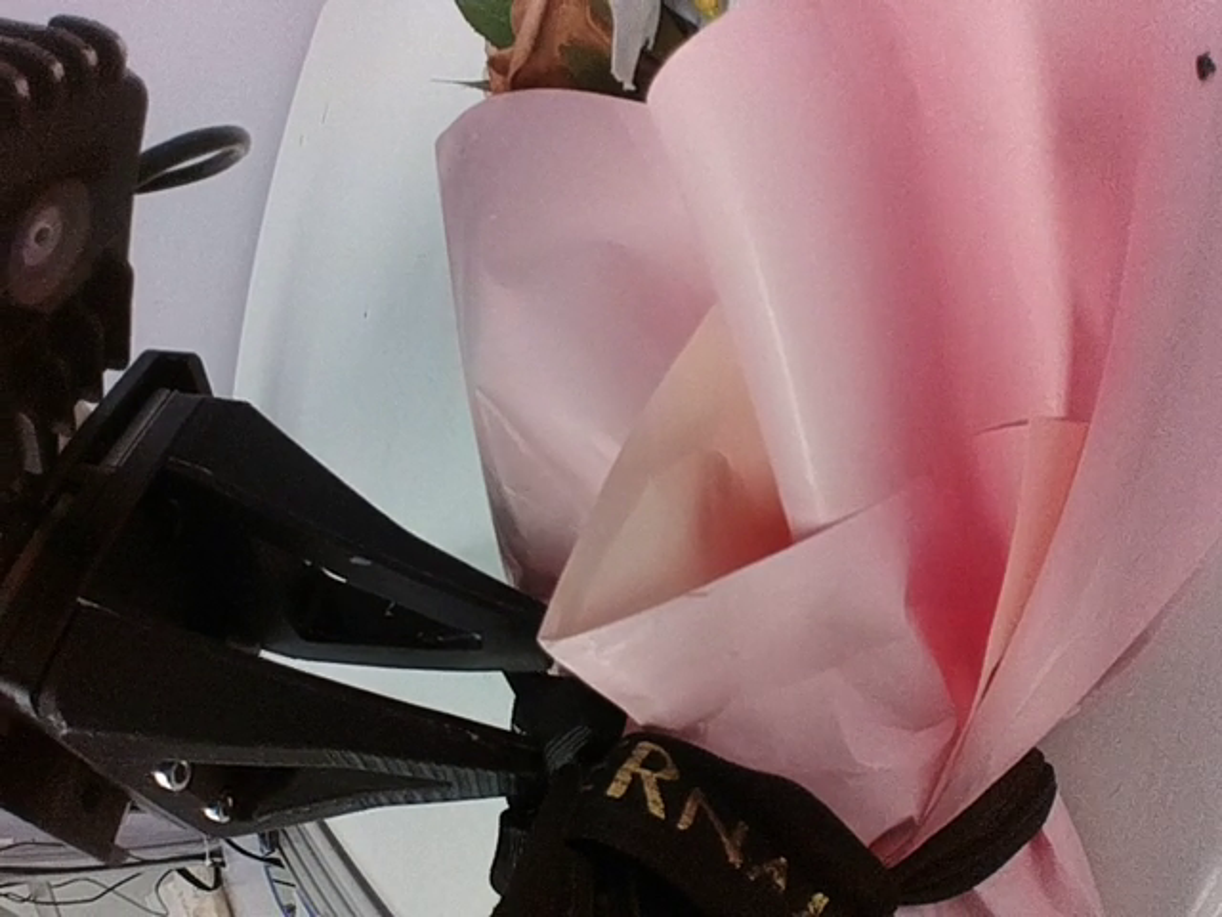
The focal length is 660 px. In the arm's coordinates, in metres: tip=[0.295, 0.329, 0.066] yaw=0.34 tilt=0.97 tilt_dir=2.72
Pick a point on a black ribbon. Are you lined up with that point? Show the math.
Black ribbon: pixel (646, 826)
Where the gripper would land if lowered straight down: (824, 704)
Offset right in the image ~ 0.021 m (measured in the arm's xy plane; from this camera angle, the point appears left of the landing spot)
Offset up in the image ~ 0.005 m (measured in the arm's xy plane; from this camera angle, the point appears below the landing spot)
Image right, in the arm's axes = (cos(yaw), sin(yaw)) = (cos(0.34), sin(0.34)) = (0.943, 0.333)
Image up, in the arm's axes = (-sin(yaw), cos(yaw)) = (-0.333, 0.943)
Move = offset right * image right + offset up * image up = 0.021 * (0.943, 0.333) + 0.005 * (-0.333, 0.943) = (0.018, 0.012) m
Target = tip + move = (0.295, 0.329) + (0.018, 0.012) = (0.313, 0.341) m
Length of the move = sqrt(0.018**2 + 0.012**2) = 0.022 m
Lined up (within 0.02 m)? 0.022 >= 0.02, so no
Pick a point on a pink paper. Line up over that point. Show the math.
Pink paper: pixel (854, 526)
Where the gripper would land if lowered straight down: (824, 704)
Offset right in the image ~ 0.038 m
Offset up in the image ~ 0.041 m
Image right, in the arm's axes = (cos(yaw), sin(yaw)) = (cos(0.34), sin(0.34)) = (0.943, 0.333)
Image up, in the arm's axes = (-sin(yaw), cos(yaw)) = (-0.333, 0.943)
Move = offset right * image right + offset up * image up = 0.038 * (0.943, 0.333) + 0.041 * (-0.333, 0.943) = (0.022, 0.051) m
Target = tip + move = (0.295, 0.329) + (0.022, 0.051) = (0.317, 0.380) m
Length of the move = sqrt(0.022**2 + 0.051**2) = 0.056 m
Lined up before moving (within 0.02 m)? 0.056 >= 0.02, so no
